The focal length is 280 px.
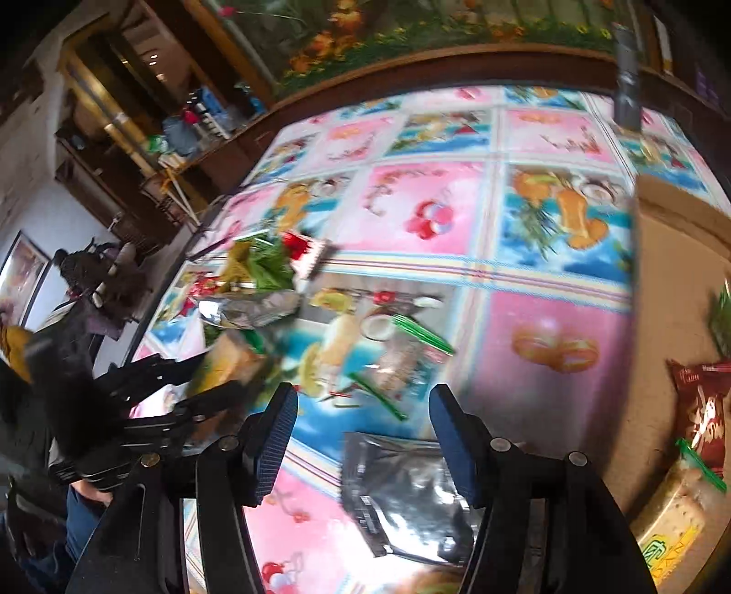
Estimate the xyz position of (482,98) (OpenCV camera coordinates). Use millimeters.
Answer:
(177, -316, 289)

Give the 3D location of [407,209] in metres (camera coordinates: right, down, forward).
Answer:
(0.040, -0.091, 0.228)

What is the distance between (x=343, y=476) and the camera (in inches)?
5.53

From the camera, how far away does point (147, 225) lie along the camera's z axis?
266.6cm

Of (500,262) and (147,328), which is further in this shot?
(147,328)

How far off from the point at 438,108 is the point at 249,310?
37.6cm

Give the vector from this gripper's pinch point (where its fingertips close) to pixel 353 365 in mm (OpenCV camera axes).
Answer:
(-6, -5, 47)

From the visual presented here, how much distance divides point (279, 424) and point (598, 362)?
6.33 inches

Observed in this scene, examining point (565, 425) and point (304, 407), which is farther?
point (304, 407)

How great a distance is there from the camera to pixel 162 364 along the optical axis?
18.8 centimetres

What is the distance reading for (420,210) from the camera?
0.221 m

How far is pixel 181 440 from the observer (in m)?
0.134

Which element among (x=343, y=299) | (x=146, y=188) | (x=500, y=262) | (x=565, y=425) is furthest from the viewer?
(x=146, y=188)

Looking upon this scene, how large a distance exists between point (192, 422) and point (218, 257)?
0.854ft

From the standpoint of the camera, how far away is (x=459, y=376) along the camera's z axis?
145mm

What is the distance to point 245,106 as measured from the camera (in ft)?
3.560

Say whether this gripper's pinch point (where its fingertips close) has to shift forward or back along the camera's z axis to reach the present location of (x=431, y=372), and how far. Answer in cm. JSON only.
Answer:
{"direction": "forward", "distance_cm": 2.4}

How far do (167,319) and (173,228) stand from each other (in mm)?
3666

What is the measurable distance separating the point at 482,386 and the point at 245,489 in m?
0.123

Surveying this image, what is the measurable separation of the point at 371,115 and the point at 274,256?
0.329 m

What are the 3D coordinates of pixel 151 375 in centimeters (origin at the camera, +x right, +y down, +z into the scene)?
(-17.0, 4.9, 17.8)

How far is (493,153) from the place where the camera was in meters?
0.224

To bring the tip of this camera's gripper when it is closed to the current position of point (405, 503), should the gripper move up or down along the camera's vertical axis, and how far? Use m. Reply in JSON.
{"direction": "down", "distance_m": 0.057}

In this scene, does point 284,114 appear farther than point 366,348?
Yes

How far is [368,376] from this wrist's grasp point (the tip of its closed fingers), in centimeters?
3.9

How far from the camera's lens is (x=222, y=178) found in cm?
139.6

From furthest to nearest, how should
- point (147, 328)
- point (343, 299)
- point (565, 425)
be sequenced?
point (147, 328)
point (343, 299)
point (565, 425)
